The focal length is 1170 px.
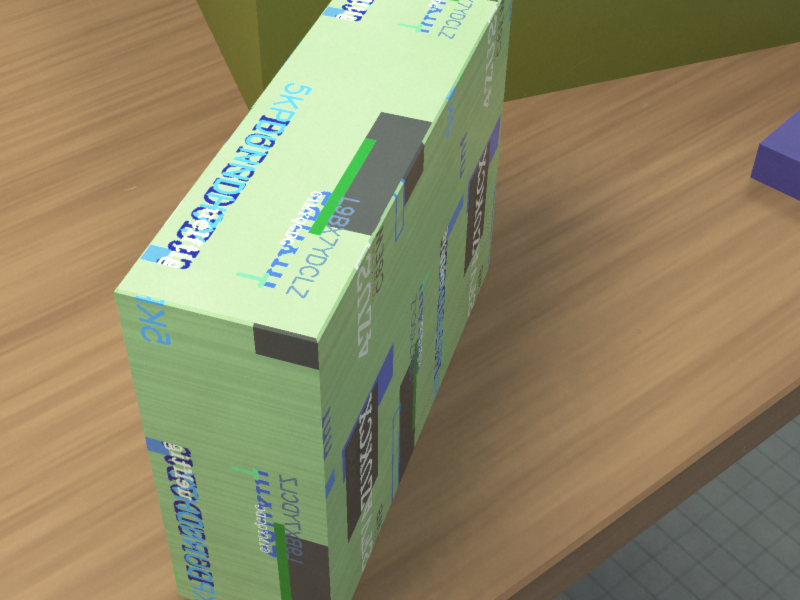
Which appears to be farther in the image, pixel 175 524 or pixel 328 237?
pixel 175 524

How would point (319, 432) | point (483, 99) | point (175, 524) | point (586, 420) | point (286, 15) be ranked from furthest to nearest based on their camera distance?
point (286, 15) > point (586, 420) > point (483, 99) > point (175, 524) > point (319, 432)

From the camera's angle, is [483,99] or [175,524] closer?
[175,524]

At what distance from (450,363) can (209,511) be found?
0.512 feet

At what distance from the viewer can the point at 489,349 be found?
0.50m

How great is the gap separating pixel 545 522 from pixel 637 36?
12.35 inches

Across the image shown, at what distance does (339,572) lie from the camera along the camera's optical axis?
381 mm

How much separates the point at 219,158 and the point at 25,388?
0.596ft

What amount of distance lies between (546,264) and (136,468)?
0.21 m

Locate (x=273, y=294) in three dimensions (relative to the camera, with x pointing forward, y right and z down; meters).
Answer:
(0.308, -0.033, -0.001)

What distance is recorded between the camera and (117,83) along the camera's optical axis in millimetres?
644

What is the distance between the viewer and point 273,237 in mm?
324

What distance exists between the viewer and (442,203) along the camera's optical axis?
0.40 metres

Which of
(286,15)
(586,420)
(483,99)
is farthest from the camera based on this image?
(286,15)

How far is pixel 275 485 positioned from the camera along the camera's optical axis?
0.34 meters

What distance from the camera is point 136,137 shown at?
0.61 m

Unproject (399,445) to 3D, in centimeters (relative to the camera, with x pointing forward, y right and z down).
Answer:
(42.9, 0.0, 5.3)

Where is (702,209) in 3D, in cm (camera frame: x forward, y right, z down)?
(57.1, 14.8, -4.4)

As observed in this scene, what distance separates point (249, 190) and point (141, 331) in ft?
0.17

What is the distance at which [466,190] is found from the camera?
441 millimetres

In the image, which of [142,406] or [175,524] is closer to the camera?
[142,406]

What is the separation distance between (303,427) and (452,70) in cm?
13.6

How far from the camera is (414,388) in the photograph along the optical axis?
0.43 metres
